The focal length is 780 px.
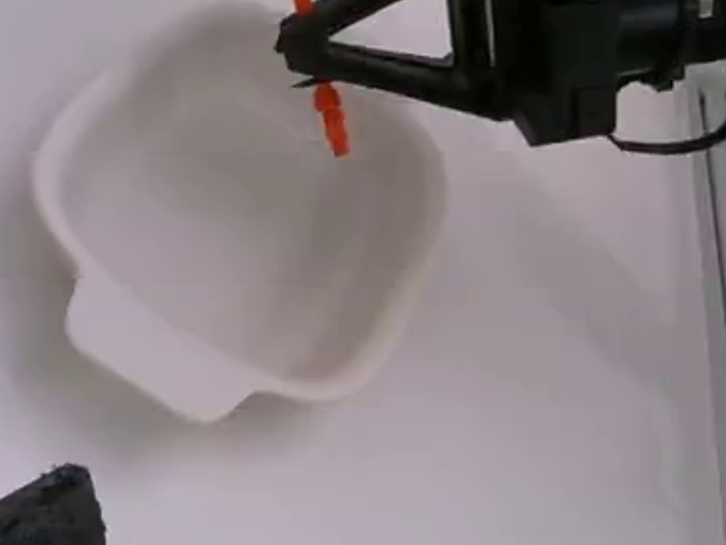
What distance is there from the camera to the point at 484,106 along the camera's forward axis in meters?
0.265

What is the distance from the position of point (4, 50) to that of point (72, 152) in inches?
3.34

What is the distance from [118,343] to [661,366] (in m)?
0.364

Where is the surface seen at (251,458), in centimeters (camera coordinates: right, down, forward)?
(-3.9, 6.7, 29.6)

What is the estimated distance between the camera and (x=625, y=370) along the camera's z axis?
18.24 inches

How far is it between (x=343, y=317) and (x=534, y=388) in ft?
0.401

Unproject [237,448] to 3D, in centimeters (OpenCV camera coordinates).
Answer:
(-4.4, 6.3, 29.5)

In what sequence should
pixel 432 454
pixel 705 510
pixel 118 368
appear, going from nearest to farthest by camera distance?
pixel 118 368, pixel 432 454, pixel 705 510

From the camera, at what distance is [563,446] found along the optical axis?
1.296 feet

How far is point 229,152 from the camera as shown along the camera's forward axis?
369 millimetres

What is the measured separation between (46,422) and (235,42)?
194 mm

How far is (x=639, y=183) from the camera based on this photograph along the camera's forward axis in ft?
2.057

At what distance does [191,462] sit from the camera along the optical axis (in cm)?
28.3

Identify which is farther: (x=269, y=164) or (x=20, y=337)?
(x=269, y=164)

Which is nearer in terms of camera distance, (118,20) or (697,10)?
(697,10)

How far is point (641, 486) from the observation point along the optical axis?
16.25 inches

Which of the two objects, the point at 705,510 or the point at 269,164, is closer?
the point at 269,164

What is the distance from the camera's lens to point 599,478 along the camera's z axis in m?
0.398

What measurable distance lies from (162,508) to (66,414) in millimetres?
43

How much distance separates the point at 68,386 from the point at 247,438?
0.064 meters

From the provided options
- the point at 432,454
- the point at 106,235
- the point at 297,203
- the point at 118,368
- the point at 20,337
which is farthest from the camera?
the point at 297,203

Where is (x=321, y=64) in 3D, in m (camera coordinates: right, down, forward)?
(-0.014, -0.071, 0.266)

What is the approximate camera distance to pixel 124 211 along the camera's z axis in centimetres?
31.9
